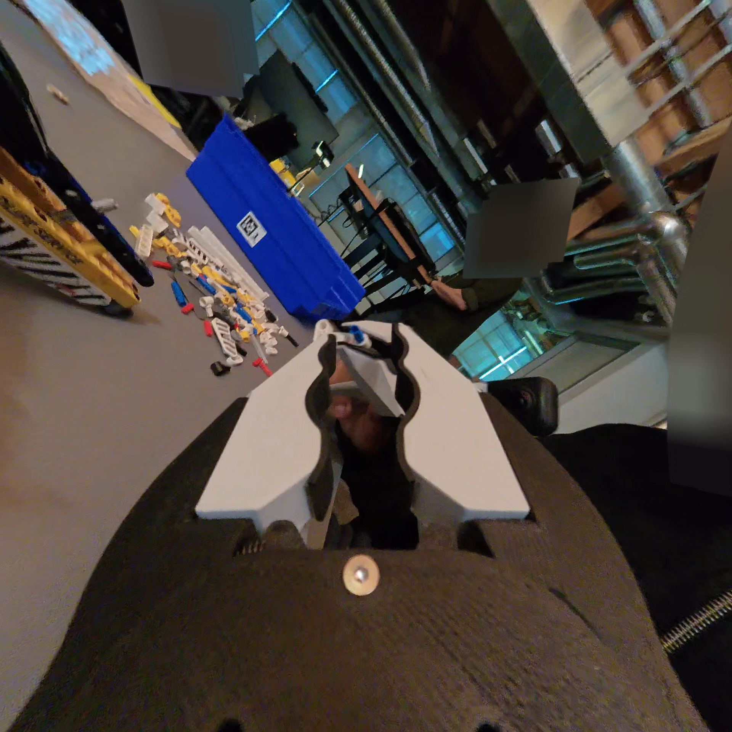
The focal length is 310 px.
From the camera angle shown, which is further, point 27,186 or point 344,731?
point 27,186

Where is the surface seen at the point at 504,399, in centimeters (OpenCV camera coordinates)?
(11.2, 2.7, 24.8)

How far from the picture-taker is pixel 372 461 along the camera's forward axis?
0.34 m

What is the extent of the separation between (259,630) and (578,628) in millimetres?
46

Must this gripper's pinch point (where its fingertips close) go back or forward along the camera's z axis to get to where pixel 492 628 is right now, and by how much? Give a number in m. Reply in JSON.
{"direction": "back", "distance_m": 0.108}

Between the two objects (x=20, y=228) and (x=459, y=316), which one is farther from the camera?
(x=459, y=316)

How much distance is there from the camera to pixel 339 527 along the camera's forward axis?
10.46 inches

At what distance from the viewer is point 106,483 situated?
0.12 m

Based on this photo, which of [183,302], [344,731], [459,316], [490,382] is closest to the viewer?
[344,731]

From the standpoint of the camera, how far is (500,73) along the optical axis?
3.24 meters

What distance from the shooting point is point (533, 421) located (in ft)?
0.74

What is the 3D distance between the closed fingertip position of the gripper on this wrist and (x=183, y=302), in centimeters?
16.3

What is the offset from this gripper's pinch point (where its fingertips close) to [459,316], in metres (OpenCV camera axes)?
(0.562, -0.283, 1.683)

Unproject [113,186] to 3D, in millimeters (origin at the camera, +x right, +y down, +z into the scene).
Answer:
(-216, -154, 263)

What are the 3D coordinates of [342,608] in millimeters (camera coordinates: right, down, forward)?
(-4, 37, 46)

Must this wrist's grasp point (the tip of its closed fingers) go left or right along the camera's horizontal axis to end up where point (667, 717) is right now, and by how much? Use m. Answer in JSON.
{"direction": "right", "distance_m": 0.039}

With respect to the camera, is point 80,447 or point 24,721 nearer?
point 24,721

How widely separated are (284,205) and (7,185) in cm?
35.4

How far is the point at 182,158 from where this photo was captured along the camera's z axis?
0.50 meters

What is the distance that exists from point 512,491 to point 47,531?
13.8 centimetres

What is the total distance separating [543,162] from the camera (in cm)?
348.7

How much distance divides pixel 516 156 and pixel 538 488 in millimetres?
4920

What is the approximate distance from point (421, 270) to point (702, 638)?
1.68 meters

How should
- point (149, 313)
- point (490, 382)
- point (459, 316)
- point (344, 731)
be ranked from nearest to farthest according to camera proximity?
1. point (344, 731)
2. point (149, 313)
3. point (490, 382)
4. point (459, 316)

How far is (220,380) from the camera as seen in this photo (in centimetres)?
21.9

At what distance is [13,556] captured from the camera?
0.288 ft

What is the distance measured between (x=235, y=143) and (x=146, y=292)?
0.34 meters
